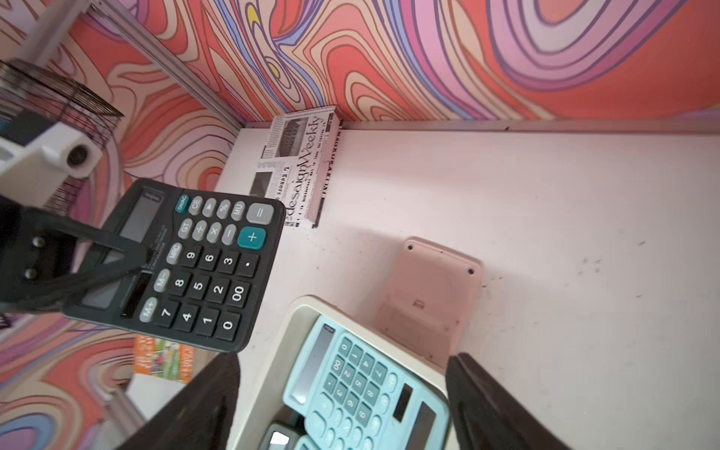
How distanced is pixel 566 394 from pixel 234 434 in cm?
38.6

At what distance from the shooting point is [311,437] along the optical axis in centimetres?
30.0

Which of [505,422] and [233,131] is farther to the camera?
[233,131]

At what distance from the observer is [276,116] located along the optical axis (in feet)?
2.294

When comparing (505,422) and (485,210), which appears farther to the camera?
(485,210)

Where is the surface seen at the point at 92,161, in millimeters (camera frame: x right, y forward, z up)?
(-243, 240, 57)

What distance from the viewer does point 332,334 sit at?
33.4cm

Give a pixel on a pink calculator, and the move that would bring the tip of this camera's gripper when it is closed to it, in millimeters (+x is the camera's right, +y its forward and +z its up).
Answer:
(428,288), offset (117, 274, -36)

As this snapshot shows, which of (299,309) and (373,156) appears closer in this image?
(299,309)

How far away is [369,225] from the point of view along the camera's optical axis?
1.551 ft

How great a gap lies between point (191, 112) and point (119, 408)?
2.298 ft

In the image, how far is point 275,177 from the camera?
0.563 metres

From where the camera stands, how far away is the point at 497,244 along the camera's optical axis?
373 millimetres

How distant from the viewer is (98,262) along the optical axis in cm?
20.2

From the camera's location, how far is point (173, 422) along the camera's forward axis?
0.064 metres

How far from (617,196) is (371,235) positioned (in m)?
0.345

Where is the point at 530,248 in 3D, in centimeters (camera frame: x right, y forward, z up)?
(25.8, 35.4, -3.1)

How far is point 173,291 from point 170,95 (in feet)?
2.075
